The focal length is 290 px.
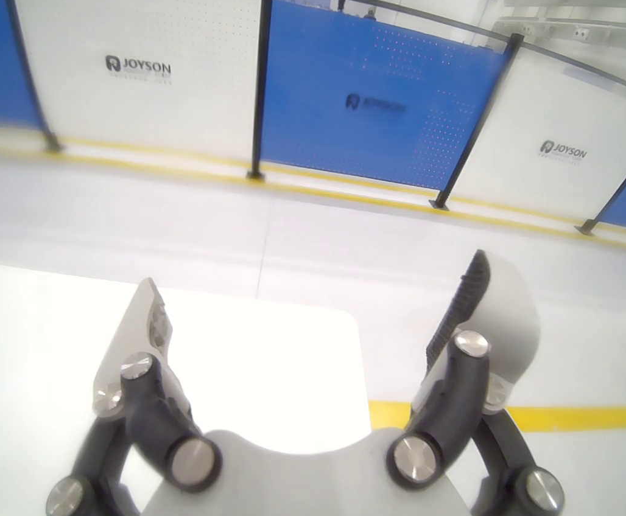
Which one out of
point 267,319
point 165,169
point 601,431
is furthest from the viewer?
point 165,169

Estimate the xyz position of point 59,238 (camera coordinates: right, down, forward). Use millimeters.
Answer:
(-1239, -98, 1386)

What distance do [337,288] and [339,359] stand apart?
1009 mm

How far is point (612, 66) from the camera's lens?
6.467 feet

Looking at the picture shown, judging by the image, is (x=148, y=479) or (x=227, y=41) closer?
(x=148, y=479)

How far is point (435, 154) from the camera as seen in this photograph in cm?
210.5

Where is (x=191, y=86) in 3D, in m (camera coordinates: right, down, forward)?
(-0.766, -1.076, 1.816)

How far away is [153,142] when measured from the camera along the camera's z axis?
6.693 ft

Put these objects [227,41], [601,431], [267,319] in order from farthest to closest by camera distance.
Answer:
[227,41] > [601,431] > [267,319]

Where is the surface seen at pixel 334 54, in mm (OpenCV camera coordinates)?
(125, -1210, 1721)

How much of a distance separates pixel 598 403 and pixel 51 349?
1899mm

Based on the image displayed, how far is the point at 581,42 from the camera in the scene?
1.974m

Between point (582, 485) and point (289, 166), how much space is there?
2242mm

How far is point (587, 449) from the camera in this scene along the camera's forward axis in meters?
1.053

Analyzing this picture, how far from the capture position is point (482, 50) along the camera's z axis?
1711mm

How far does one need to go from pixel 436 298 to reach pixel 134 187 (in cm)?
185.4

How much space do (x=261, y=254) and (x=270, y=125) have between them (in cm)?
97.8

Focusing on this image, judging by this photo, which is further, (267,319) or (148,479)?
(267,319)

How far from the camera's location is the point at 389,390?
1085 millimetres

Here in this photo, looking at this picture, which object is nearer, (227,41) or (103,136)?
(227,41)

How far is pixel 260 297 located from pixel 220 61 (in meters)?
1.452

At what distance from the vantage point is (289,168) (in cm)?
215.2

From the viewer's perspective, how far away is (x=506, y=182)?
2286 mm
